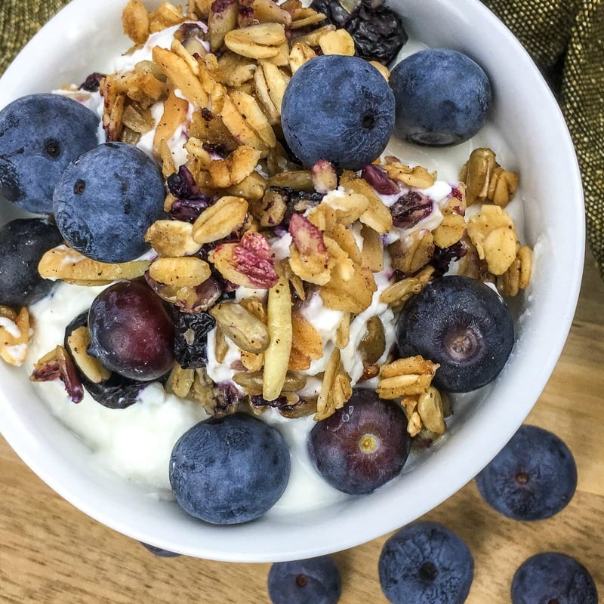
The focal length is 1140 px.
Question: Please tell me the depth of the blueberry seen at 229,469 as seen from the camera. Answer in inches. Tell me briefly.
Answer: Somewhere near 6.3 inches.

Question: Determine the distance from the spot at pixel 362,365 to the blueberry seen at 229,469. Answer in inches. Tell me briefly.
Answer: Around 0.9 inches, point to point.

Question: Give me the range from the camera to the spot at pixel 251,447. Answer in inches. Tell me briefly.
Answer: Around 6.3 inches.

